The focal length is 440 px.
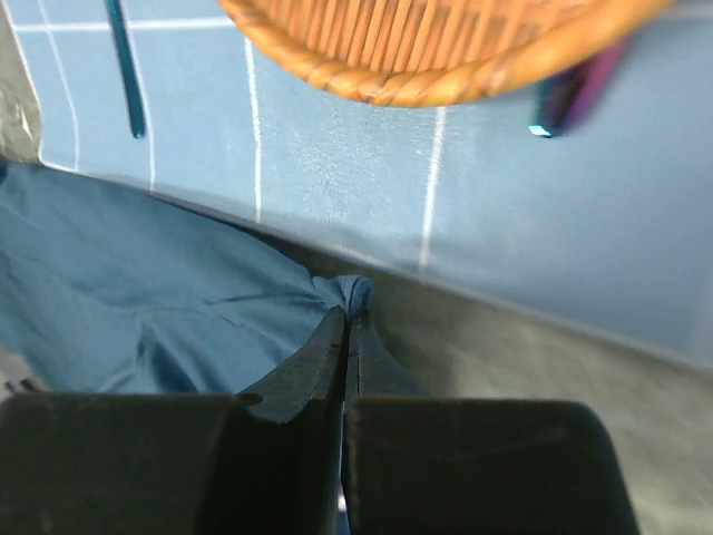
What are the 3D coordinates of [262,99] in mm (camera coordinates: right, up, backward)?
(-41, 66, -174)

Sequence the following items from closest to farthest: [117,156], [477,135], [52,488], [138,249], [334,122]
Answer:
1. [52,488]
2. [477,135]
3. [334,122]
4. [138,249]
5. [117,156]

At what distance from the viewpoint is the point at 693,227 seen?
10.9 cm

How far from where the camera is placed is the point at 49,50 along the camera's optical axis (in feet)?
0.835

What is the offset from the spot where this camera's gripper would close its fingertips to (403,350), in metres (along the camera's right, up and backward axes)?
(0.022, -0.018, -0.037)

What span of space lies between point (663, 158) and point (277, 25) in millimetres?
114

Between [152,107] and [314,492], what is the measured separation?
0.216 metres

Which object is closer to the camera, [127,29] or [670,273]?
[670,273]

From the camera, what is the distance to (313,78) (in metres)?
0.128

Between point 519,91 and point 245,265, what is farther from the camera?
point 245,265

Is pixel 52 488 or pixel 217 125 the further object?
pixel 217 125

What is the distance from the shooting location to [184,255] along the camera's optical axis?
208 millimetres

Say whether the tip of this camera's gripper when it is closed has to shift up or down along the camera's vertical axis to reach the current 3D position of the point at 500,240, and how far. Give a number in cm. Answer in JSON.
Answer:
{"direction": "up", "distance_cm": 2.6}

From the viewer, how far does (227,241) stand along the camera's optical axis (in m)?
0.199

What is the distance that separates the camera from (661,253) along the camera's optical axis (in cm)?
11.5

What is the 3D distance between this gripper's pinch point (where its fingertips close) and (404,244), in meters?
0.034

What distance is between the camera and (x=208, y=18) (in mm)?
174

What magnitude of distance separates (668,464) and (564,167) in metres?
0.102

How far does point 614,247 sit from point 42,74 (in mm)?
329

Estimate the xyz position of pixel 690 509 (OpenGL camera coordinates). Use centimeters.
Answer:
(10.6, -8.0, -14.1)

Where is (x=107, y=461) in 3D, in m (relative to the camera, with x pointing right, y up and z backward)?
(-0.018, -0.014, -0.031)

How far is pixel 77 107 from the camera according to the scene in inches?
10.26

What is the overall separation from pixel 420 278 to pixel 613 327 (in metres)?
0.064

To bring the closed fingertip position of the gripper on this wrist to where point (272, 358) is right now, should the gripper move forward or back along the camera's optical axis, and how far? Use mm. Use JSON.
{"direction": "forward", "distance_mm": 56}

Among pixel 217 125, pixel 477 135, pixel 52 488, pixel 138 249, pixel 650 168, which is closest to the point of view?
pixel 52 488

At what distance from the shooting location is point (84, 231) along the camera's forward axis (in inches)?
10.75

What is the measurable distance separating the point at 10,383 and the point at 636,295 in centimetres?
89.9
